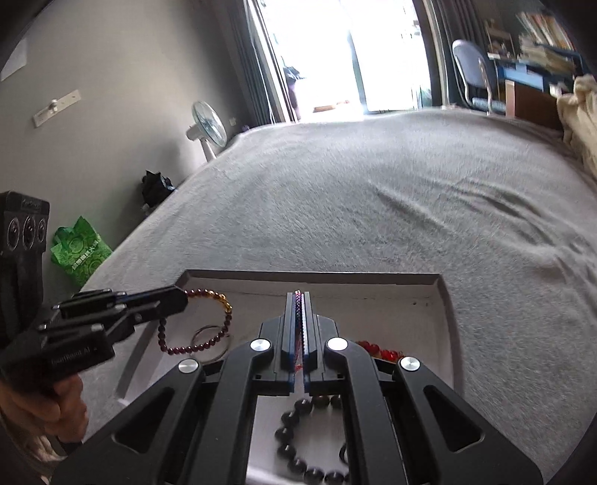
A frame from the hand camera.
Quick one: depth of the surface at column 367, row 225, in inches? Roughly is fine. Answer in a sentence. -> The distance from the camera to the surface at column 367, row 225 is 12in.
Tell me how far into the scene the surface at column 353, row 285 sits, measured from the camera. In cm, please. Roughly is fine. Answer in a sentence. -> The surface at column 353, row 285 sits 21cm from the camera.
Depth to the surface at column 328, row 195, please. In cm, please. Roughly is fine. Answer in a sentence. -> Relative to the camera, the surface at column 328, row 195 sits at a depth of 39cm.
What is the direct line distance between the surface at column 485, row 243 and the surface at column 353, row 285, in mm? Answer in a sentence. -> The direct distance between the surface at column 485, row 243 and the surface at column 353, row 285 works out to 192mm.
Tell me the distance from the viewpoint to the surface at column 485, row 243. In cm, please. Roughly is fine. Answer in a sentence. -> The estimated depth of the surface at column 485, row 243 from the camera is 22cm.
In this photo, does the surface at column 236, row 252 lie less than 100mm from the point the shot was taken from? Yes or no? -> No
